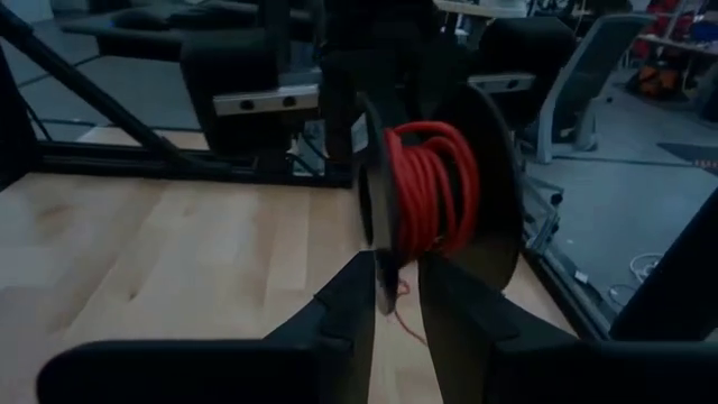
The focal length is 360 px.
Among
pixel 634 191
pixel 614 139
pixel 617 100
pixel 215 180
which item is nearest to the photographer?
pixel 215 180

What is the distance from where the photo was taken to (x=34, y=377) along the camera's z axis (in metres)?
0.294

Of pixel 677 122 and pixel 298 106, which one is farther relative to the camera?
pixel 677 122

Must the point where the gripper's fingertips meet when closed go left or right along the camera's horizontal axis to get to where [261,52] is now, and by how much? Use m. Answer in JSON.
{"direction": "left", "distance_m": 0.054}

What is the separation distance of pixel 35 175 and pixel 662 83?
5.979 metres

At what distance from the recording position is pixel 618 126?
147.13 inches

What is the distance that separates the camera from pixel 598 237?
202.7 cm

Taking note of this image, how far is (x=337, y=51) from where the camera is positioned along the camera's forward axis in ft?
0.569

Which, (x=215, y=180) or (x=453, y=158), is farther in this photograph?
(x=215, y=180)

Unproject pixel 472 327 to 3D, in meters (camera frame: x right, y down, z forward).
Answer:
(0.020, 0.023, 0.066)

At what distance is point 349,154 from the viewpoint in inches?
7.27

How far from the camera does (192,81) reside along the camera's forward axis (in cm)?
15.5

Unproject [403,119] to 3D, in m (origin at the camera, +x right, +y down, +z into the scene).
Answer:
(0.018, -0.035, 0.152)

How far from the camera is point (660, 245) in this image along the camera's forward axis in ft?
6.668

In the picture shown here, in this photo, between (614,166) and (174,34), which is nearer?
(174,34)

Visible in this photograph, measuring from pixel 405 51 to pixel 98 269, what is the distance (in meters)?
0.411

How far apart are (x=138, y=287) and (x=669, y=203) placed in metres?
3.183

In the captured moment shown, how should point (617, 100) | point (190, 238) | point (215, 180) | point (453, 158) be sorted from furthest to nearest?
1. point (617, 100)
2. point (215, 180)
3. point (190, 238)
4. point (453, 158)

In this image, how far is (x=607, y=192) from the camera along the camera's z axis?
2522mm

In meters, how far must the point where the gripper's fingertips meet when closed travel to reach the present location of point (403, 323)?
0.301

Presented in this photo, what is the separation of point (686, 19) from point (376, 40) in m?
5.925

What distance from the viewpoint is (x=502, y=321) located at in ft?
0.209

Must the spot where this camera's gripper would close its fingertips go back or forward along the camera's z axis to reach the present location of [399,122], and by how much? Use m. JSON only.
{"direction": "forward", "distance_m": 0.043}

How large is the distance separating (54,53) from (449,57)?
0.556 meters

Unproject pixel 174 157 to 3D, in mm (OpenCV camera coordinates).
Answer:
(-287, -71, 556)

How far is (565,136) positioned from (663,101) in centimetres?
425.0

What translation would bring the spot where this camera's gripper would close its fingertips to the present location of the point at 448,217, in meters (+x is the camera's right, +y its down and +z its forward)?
(0.015, -0.014, 0.000)
